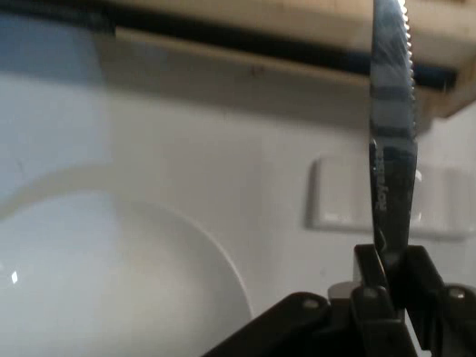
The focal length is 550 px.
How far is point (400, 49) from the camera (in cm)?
16.9
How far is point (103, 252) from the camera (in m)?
0.329
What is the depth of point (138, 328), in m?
0.327
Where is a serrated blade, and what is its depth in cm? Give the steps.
Pixel: (392, 119)
Opposite edges: (371, 118), (414, 118)
Apparent size = 414 - 371 = 43 px
Real size: about 1.3 cm
Depth = focal length * real size / apparent size = 550 * 1.3 / 43 = 16.6 cm
